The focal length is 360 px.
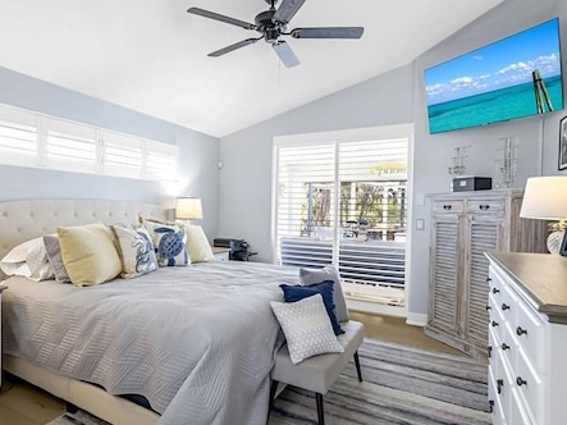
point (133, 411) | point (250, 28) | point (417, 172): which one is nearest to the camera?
point (133, 411)

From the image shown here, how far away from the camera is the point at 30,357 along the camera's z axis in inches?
86.0

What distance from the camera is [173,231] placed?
3.42m

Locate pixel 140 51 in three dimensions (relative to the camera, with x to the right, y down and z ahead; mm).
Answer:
(-1294, -1439, 3088)

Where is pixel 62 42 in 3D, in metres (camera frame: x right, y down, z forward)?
(-1.77, -1.36, 2.67)

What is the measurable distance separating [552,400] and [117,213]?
3716 mm

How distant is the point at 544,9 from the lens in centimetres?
372

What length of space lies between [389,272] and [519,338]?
3330mm

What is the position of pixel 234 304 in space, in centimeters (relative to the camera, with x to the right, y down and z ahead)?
(-30, 54, 208)

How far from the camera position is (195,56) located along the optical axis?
341cm

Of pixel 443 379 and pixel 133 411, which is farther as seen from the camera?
pixel 443 379

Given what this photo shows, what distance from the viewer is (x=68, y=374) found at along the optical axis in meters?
2.02

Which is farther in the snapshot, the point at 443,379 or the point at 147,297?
the point at 443,379

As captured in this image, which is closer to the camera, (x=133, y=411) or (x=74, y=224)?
(x=133, y=411)

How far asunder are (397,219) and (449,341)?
1.52 meters

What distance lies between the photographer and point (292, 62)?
2991 mm

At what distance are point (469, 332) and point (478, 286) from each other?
1.42 feet

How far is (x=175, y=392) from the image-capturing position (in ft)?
5.50

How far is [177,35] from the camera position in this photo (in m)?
3.02

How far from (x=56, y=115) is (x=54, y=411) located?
2540 millimetres

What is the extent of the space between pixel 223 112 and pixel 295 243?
2098 mm

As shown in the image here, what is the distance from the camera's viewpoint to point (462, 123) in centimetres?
401

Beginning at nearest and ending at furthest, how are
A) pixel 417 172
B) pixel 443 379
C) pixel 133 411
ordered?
pixel 133 411, pixel 443 379, pixel 417 172
